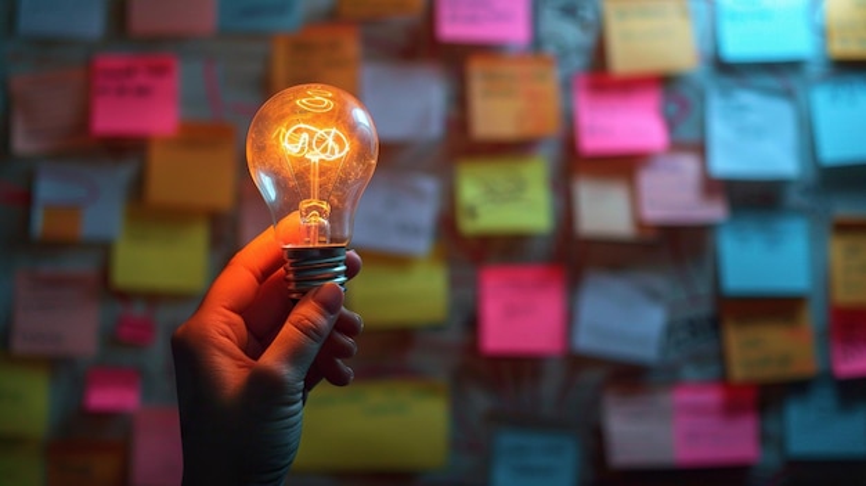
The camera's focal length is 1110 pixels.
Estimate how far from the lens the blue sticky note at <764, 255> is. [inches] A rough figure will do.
35
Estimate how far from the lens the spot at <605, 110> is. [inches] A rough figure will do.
35
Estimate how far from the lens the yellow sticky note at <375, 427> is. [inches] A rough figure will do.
35
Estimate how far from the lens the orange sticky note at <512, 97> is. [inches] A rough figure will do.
35
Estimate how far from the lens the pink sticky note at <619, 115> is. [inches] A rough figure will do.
35
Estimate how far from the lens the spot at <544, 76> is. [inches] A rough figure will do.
35
